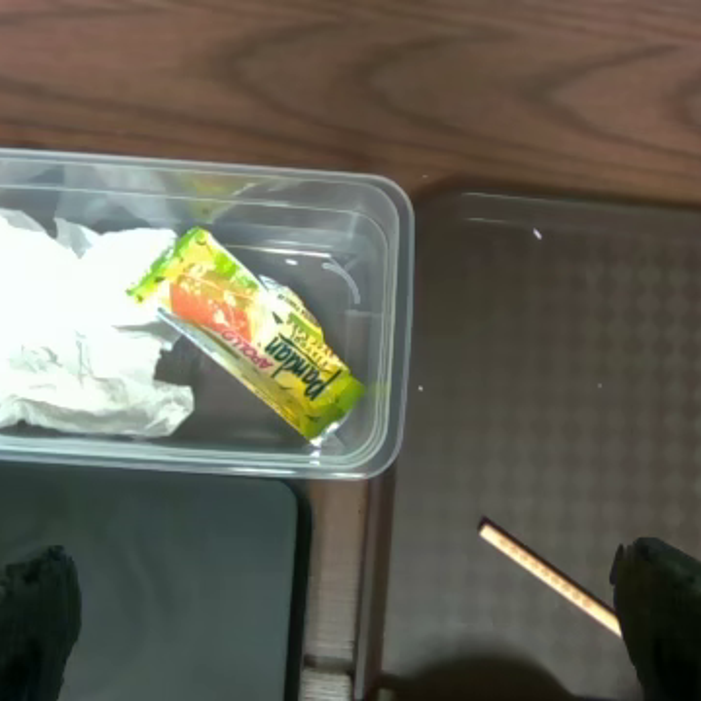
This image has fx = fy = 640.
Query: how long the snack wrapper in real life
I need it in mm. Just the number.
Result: 132
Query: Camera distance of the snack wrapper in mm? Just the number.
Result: 355
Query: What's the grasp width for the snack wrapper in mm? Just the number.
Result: 55
